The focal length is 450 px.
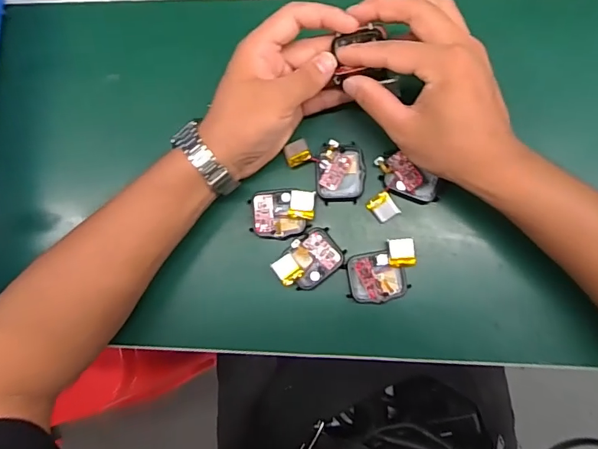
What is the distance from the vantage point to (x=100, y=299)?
31.1 centimetres

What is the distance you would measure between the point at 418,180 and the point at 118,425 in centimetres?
103.9

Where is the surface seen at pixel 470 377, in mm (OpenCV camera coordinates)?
(185, 165, 482)

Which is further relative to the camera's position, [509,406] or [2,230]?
[509,406]

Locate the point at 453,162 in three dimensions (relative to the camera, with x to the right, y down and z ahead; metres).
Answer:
(0.101, -0.041, 0.293)

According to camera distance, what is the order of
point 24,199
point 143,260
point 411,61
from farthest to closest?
point 24,199 > point 143,260 > point 411,61

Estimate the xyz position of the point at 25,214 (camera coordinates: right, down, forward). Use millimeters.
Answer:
(-256, -9, 423)

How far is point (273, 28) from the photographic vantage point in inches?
11.93

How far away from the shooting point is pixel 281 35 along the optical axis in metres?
0.308

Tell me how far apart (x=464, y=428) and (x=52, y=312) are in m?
0.388

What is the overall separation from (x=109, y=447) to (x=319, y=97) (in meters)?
1.053

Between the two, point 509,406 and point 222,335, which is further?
point 509,406

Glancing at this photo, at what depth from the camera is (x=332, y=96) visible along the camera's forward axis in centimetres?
34.9

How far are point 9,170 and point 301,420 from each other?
361 mm

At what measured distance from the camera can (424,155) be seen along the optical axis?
0.978 feet

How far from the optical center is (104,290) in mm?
311

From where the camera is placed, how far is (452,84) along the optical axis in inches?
10.64

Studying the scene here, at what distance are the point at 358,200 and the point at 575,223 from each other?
0.151 metres

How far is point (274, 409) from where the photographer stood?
0.478m

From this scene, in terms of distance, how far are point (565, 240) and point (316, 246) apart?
17.2 cm

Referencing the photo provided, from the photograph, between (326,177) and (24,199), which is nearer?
(326,177)

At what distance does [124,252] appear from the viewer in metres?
0.313

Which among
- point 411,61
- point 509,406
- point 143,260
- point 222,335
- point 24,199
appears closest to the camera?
point 411,61
